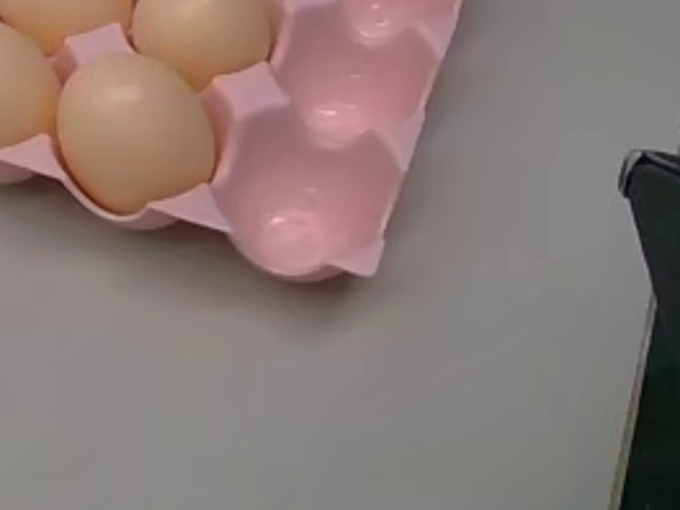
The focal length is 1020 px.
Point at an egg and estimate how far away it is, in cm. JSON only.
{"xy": [135, 132], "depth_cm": 24.6}
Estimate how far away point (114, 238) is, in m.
0.273
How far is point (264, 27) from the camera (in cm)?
28.3
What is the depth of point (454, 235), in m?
0.276
